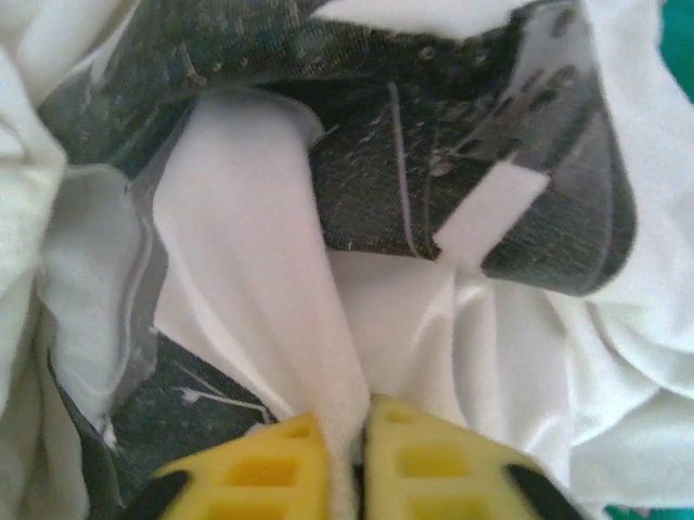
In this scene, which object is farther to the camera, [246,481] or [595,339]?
[595,339]

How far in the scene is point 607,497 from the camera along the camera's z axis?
4.97 inches

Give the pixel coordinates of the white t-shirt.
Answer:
[282,314]

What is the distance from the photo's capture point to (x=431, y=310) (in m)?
0.106

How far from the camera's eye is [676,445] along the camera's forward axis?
120 mm

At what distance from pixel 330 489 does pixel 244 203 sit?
0.063m

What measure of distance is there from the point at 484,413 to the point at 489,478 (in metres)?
0.055

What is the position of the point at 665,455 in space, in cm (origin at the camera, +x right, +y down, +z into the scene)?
(9.3, 5.6, 12.1)

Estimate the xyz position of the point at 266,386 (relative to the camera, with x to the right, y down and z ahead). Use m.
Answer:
(-0.017, 0.029, 0.098)

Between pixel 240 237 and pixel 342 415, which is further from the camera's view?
pixel 240 237

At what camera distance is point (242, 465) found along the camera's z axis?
7.0cm

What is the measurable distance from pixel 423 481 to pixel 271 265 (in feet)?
0.180

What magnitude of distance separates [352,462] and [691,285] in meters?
0.091

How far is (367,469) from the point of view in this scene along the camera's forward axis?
0.214ft

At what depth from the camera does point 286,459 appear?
7.0cm

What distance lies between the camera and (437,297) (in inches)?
4.21

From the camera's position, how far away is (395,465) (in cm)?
6.6
